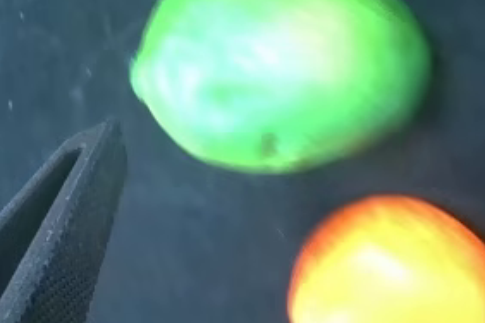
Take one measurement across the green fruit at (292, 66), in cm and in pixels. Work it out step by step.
Physical size ~ 7.7 cm
Endpoints: (145, 32), (420, 96)
Size in the image = sqrt((420 - 145)**2 + (96 - 32)**2) = 282 px
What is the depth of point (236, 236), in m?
0.229
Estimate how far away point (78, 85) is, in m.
0.210
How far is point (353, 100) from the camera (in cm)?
14.1
